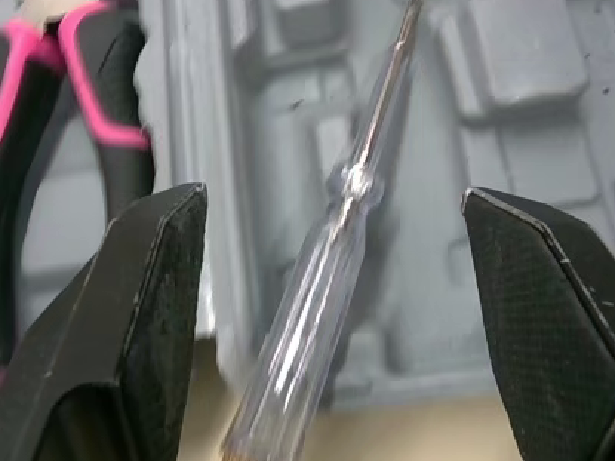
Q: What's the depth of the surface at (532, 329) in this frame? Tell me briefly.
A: Roughly 77 mm.
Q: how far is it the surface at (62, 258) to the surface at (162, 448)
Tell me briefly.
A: 92 mm
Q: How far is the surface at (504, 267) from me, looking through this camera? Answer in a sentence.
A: It's 92 mm away.
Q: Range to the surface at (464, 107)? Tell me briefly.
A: Approximately 133 mm.
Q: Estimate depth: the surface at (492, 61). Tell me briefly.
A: Around 127 mm.
